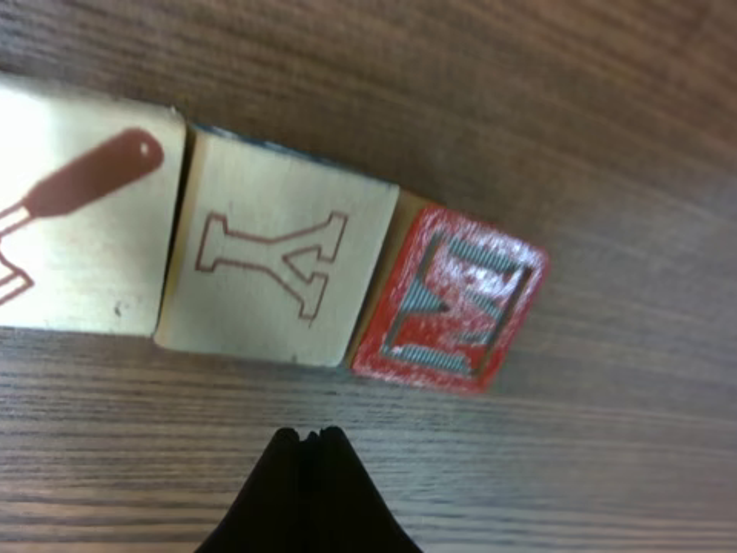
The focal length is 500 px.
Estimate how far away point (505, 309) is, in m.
0.087
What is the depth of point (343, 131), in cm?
9.9
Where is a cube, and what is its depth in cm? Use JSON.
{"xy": [37, 163], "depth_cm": 5.8}
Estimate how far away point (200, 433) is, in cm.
11.3
